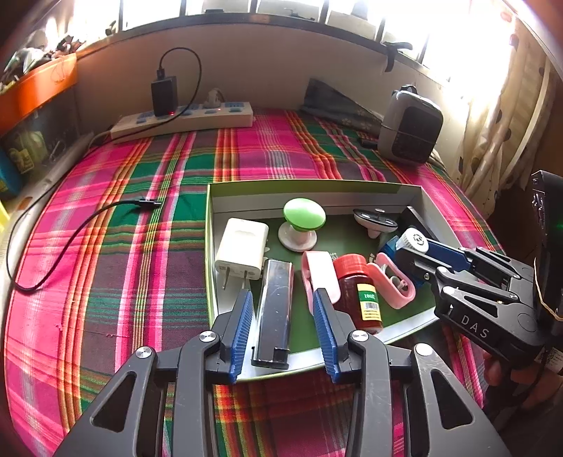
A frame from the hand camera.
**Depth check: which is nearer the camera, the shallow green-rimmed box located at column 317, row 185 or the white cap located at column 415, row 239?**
white cap

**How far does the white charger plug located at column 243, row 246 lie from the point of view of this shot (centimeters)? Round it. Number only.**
15

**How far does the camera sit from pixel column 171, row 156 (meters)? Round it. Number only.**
0.25

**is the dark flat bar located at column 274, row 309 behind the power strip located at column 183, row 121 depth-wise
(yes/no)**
no

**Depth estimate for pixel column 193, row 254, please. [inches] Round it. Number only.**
7

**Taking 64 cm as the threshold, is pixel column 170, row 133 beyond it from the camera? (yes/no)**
no

